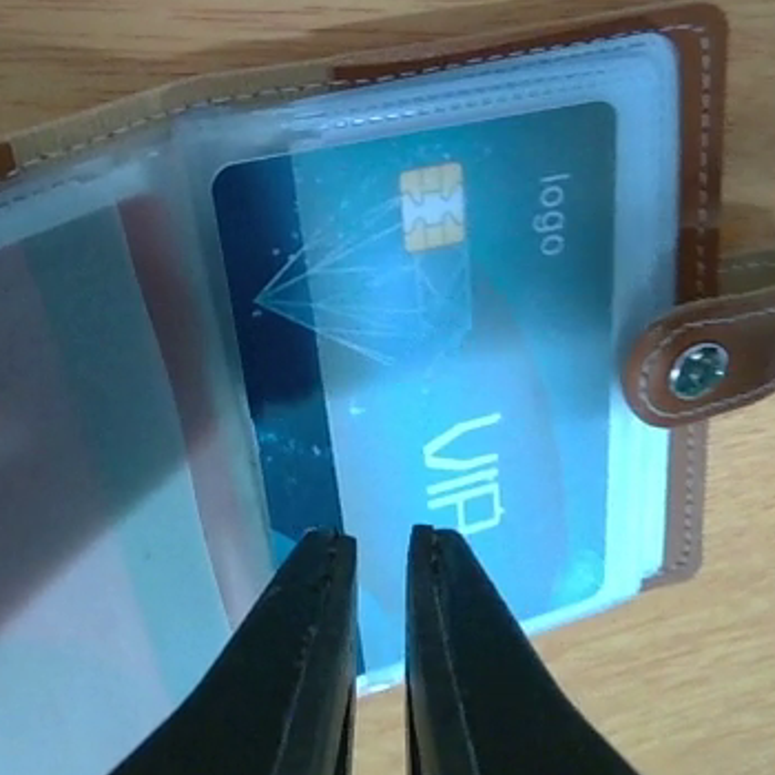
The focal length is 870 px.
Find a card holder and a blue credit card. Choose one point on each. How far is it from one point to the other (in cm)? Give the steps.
Card holder: at (21, 397), depth ≈ 9.1 cm
Blue credit card: at (419, 277), depth ≈ 11.3 cm
Offset in the image plane ≈ 4.5 cm
Depth offset = 11.3 − 9.1 = 2.2 cm
Straight-line distance = √(offset in the image plane² + depth offset²) = √(4.5² + 2.2²) = 5.0 cm
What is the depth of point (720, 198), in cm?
13.7
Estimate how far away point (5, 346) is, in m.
0.088
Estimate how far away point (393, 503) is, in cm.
12.5
